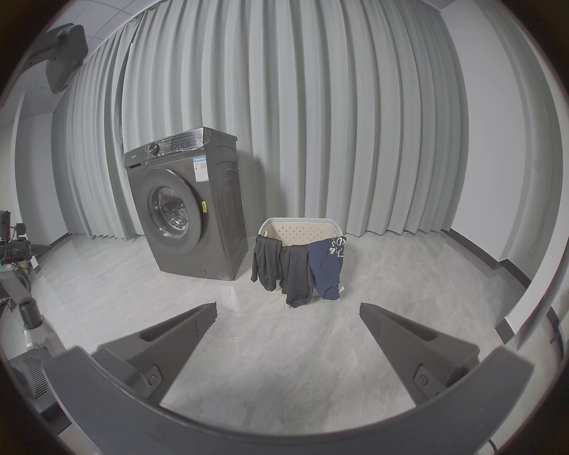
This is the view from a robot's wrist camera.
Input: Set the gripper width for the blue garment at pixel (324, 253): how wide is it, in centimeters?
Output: 13
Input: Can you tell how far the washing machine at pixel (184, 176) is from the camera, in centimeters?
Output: 62
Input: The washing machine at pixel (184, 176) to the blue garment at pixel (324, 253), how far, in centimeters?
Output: 71
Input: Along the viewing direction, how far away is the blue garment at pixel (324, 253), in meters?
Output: 0.60
